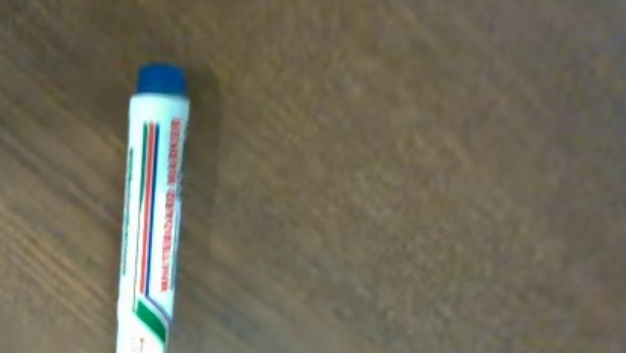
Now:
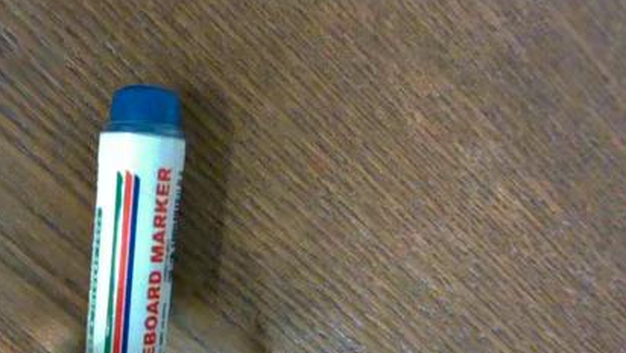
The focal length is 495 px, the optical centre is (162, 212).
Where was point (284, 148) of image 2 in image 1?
[260, 111]
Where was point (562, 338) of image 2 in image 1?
[472, 253]
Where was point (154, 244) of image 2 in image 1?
[169, 171]
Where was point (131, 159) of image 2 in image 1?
[154, 112]
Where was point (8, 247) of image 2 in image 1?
[63, 183]
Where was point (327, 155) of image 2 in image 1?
[291, 117]
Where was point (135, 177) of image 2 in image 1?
[157, 125]
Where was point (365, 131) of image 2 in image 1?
[318, 99]
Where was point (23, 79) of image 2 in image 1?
[74, 64]
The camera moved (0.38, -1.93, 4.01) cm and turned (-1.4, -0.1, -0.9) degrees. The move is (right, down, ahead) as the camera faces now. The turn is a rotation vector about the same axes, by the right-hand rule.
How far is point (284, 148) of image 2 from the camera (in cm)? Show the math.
In image 1: (260, 111)
Lens distortion: small
Corrected for the turn = (260, 111) rotated by (1.4, 0.1, 0.9) degrees = (263, 100)
Disparity in y = 100 - 148 = -48 px
Pixels from centre = 100 - 212 = -112 px
Depth = (focal length × move down - pixels from centre × move ahead) / disparity = (495 × (-1.93) - (-112) × 4.01) / (-48) = (-955.35 - (-449.12)) / (-48) = -506.23 / (-48) = 10.5 cm
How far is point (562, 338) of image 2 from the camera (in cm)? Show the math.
In image 1: (472, 253)
Lens distortion: too large to triangulate
Depth ≈ 11.6 cm
